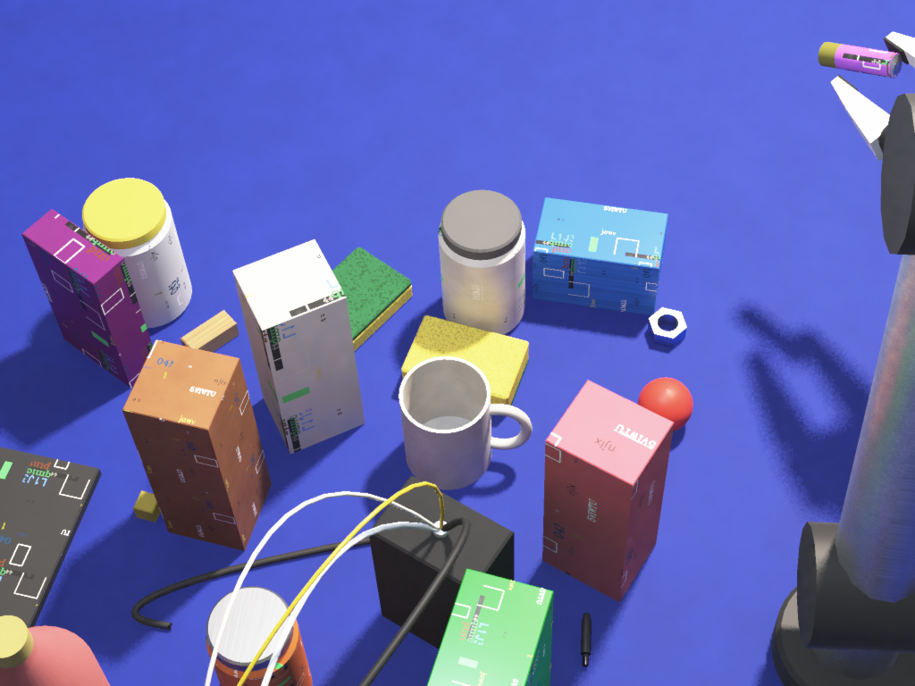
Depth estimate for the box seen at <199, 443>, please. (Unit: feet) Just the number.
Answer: 4.2
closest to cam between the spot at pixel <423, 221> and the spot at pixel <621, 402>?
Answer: spot at pixel <621, 402>
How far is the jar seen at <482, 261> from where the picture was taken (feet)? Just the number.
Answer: 4.7
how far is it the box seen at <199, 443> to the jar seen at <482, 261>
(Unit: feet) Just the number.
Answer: 1.1
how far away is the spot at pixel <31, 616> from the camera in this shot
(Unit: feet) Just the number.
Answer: 4.5
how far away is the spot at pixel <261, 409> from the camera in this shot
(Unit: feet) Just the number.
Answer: 4.9
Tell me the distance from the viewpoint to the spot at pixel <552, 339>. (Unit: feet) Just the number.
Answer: 5.0
